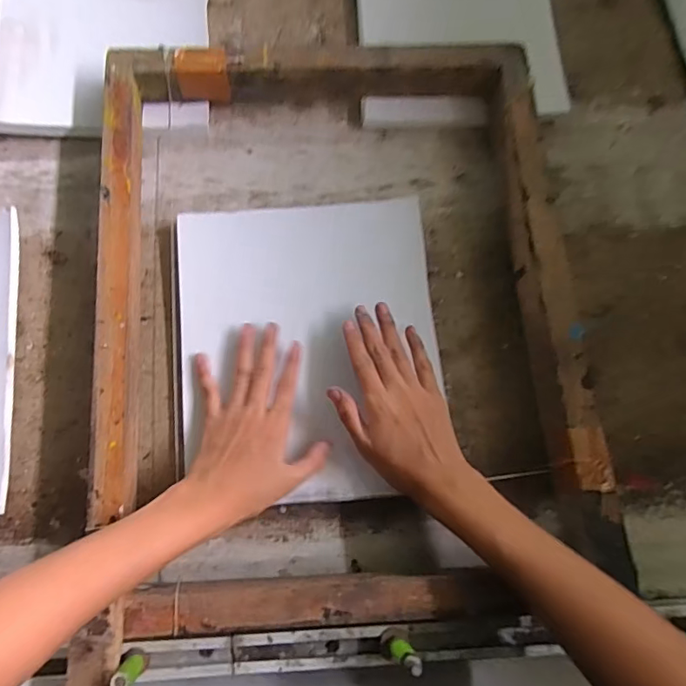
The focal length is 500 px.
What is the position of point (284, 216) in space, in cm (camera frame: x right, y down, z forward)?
(-5.9, -12.2, 48.1)

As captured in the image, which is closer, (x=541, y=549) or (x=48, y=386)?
(x=541, y=549)

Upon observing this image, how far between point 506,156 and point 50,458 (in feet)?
1.63

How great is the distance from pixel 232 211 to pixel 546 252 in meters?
0.28

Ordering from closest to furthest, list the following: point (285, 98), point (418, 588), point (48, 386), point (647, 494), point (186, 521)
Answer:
point (186, 521) < point (418, 588) < point (48, 386) < point (647, 494) < point (285, 98)

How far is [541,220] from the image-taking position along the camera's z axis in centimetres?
46.6

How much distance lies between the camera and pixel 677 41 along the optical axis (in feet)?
2.03

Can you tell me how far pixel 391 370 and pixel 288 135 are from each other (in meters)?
0.28

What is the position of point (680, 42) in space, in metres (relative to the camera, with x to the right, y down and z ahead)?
(0.365, -0.330, 0.618)

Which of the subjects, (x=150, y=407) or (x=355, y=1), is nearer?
(x=150, y=407)

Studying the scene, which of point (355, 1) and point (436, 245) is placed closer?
point (436, 245)

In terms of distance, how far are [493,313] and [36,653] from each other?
437 millimetres

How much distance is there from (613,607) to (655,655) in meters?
0.03

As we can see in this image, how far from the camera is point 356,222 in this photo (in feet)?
1.58

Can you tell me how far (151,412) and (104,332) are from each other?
8.2 cm

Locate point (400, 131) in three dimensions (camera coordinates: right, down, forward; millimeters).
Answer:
(55, -218, 535)

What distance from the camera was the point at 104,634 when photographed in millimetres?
311

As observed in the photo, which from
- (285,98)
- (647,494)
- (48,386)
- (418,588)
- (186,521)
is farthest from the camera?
(285,98)

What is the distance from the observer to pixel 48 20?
485 millimetres

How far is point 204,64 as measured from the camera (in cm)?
46.8

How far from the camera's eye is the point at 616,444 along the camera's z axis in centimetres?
47.5

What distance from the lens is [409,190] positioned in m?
0.52

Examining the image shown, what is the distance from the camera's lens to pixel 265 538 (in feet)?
1.33
